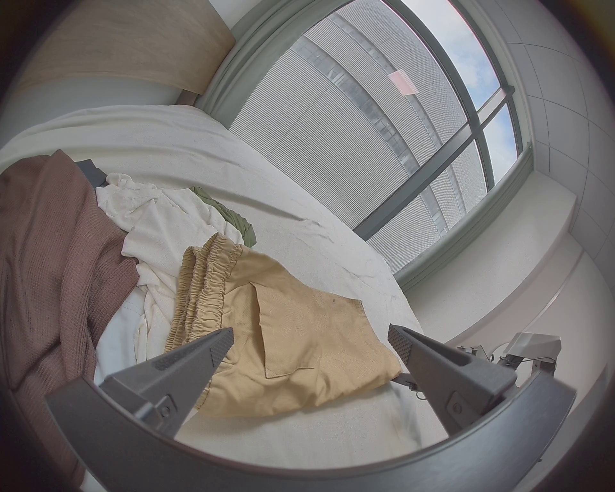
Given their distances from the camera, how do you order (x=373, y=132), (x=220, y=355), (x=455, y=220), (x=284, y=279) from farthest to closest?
1. (x=455, y=220)
2. (x=373, y=132)
3. (x=284, y=279)
4. (x=220, y=355)

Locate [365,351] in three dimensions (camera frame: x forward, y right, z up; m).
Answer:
(0.319, 0.129, -0.234)

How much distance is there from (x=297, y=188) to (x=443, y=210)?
146.7 cm

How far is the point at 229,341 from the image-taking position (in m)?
0.09

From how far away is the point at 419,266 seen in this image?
1.58 metres

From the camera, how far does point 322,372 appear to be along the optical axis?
0.22 m

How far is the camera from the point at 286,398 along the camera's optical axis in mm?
152

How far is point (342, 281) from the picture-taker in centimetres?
53.4

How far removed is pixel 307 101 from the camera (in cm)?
86.4

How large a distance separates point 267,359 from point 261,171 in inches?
28.49

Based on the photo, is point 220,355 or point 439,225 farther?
point 439,225

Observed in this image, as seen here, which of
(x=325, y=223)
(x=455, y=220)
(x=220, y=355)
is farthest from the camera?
(x=455, y=220)

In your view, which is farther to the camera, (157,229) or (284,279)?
(284,279)

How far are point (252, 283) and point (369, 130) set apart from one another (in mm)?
1306

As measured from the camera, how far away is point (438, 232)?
4.874 ft

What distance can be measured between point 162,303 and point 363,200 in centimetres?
144.2

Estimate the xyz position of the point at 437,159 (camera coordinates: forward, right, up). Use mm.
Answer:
(1095, 1114, 743)

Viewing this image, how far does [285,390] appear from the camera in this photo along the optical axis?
156 mm

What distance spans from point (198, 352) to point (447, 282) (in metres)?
2.24

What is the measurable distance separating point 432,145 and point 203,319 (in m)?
1.78

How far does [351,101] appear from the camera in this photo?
88.1 cm

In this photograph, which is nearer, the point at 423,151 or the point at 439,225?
the point at 423,151

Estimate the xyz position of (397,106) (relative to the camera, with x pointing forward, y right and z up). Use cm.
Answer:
(89.7, 66.5, 102.9)
